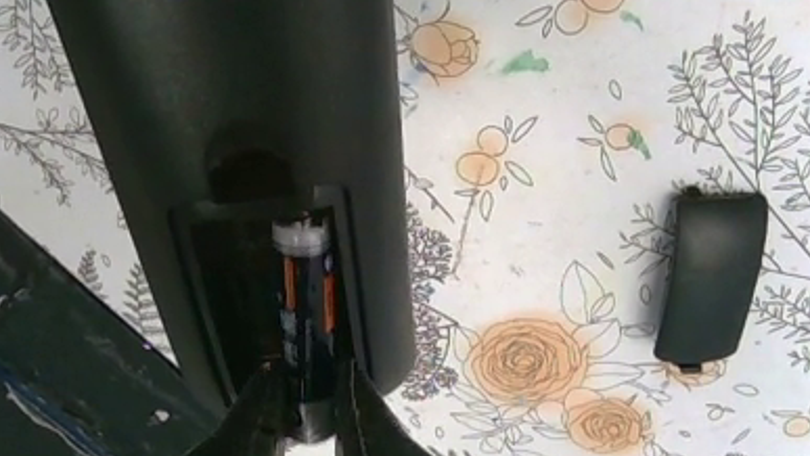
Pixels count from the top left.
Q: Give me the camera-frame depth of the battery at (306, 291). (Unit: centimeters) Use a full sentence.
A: The depth at the battery at (306, 291) is 13.4 cm.
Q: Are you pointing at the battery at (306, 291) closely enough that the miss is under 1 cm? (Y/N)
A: N.
